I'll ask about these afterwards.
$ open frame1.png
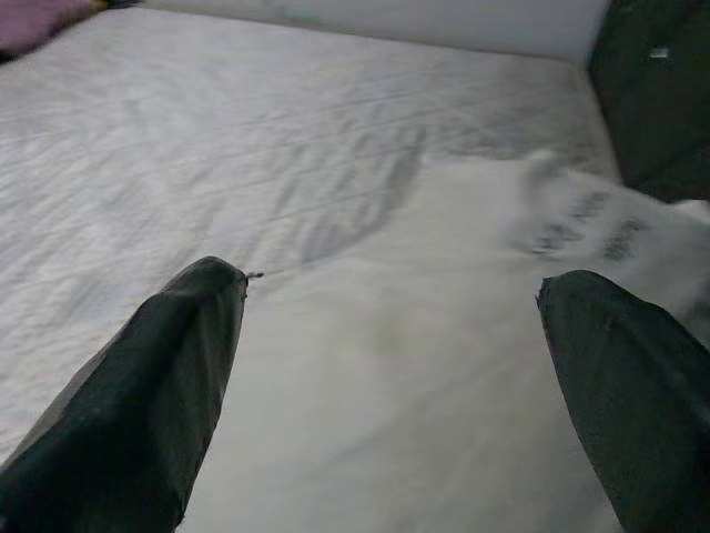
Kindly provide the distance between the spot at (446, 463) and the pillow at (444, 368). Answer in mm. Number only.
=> 57
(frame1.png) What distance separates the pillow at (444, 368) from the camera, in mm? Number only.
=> 282
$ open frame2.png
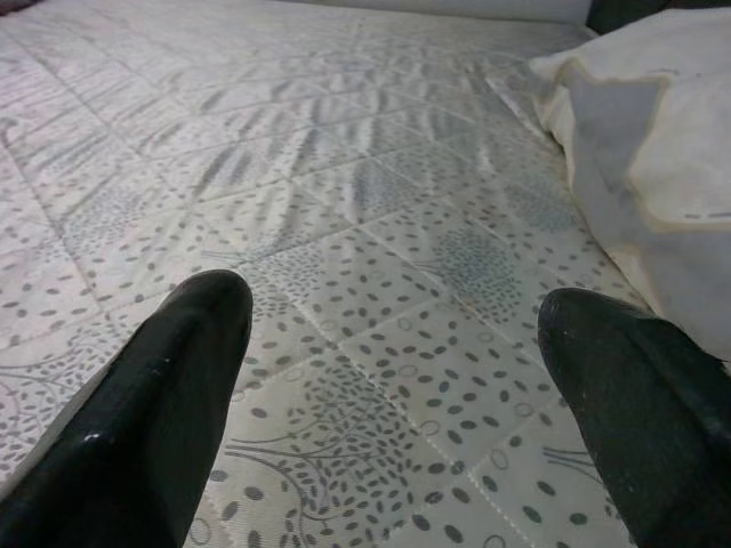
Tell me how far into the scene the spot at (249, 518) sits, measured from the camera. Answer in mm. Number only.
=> 199
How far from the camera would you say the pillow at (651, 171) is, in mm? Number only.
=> 320
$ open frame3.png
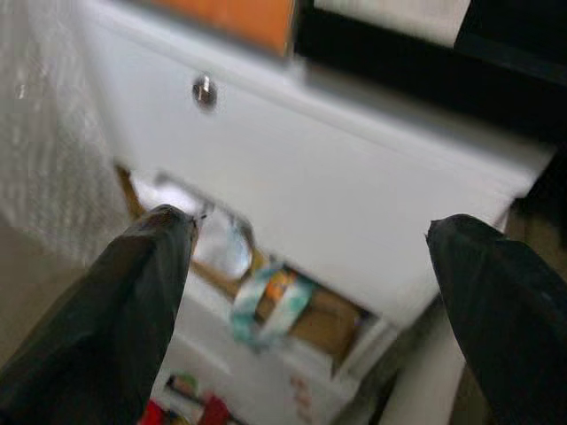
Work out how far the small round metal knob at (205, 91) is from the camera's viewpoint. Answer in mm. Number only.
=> 260
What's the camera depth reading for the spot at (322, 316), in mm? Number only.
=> 370
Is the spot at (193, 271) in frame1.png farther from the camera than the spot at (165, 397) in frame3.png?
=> Nope
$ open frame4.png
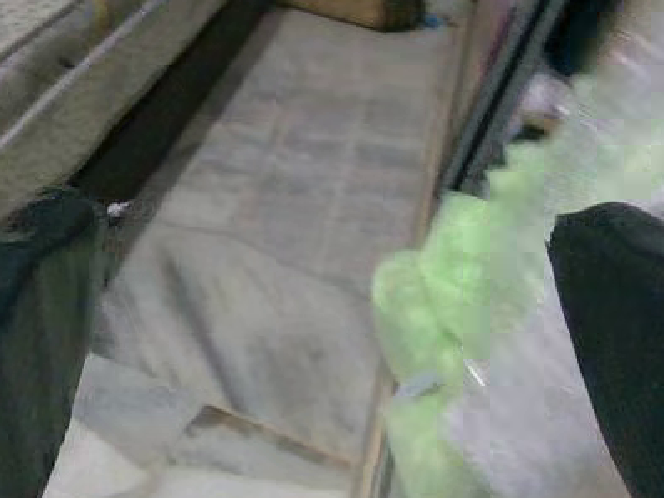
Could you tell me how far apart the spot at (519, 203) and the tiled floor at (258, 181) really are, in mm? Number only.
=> 641
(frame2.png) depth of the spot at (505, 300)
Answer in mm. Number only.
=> 334
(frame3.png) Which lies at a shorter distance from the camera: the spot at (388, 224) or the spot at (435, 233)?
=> spot at (435, 233)
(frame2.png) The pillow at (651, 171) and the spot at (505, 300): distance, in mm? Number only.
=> 133
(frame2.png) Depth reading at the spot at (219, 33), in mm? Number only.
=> 889
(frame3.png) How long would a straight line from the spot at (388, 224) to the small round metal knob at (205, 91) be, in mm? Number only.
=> 159
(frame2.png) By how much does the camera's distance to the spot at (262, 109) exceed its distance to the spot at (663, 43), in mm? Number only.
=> 179
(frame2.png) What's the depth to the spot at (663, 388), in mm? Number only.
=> 64
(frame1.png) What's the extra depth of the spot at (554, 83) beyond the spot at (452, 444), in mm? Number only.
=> 754
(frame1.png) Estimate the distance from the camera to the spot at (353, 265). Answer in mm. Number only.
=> 380
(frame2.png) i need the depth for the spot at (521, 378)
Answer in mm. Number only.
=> 275
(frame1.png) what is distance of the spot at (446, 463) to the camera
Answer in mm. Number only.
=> 246
